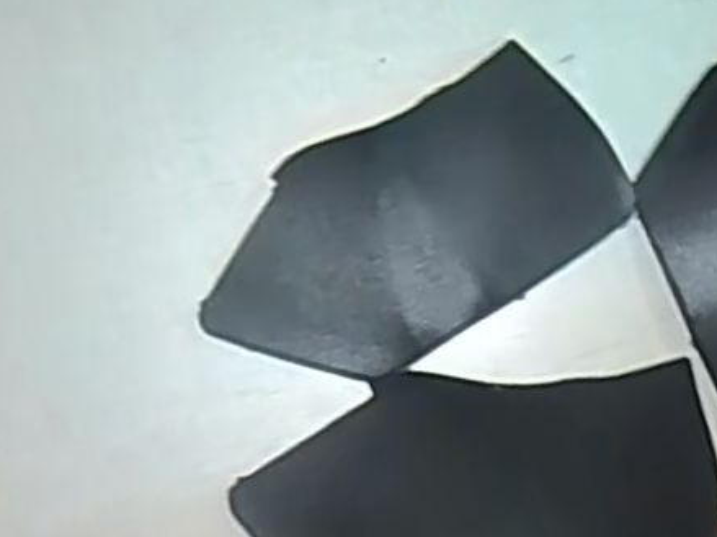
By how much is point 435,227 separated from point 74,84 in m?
0.127

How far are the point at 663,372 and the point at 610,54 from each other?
0.358 ft

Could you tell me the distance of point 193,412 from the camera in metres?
0.313

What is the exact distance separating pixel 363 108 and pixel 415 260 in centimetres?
5.6

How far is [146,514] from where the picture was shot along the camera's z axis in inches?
11.94

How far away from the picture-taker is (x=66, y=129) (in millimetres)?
347

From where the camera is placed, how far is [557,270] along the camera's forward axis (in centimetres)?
32.4

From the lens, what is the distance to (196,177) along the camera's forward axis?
0.339m

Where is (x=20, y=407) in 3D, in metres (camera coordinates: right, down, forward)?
(-0.096, 0.039, 0.315)

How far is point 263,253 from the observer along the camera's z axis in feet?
1.077

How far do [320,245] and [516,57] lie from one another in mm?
91

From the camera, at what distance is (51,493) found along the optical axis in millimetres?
306

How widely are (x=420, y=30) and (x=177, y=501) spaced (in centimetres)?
16.9

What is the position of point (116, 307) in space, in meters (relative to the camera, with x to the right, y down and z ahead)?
(-0.072, 0.011, 0.326)

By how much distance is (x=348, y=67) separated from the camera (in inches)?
13.86

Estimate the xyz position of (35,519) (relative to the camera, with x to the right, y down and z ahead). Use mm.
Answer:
(-88, 69, 303)

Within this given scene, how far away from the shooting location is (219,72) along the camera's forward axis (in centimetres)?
35.1

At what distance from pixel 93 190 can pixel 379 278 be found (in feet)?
0.310
